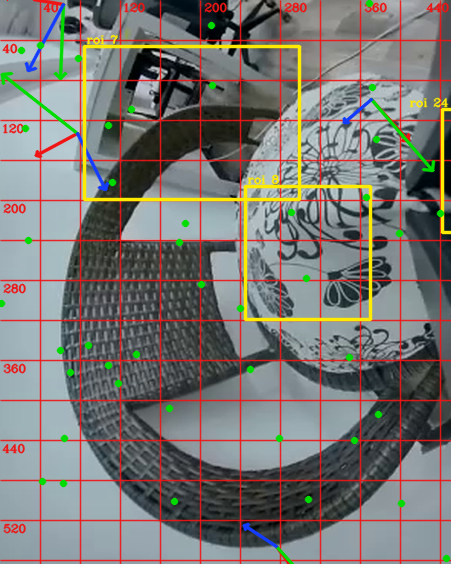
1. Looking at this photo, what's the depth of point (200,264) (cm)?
That's 44.9 cm.
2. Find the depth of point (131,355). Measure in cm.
I'd say 36.5 cm.
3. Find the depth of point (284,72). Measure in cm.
About 81.5 cm.
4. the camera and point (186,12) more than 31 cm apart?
yep
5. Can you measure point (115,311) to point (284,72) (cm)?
approx 124.6 cm
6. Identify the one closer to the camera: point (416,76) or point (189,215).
It's point (416,76).
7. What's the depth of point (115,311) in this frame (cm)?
Roughly 39.5 cm from the viewpoint.
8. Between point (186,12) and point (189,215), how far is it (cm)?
Around 113.0 cm, point to point.
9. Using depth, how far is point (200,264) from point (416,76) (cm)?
Best guess: 79.9 cm.
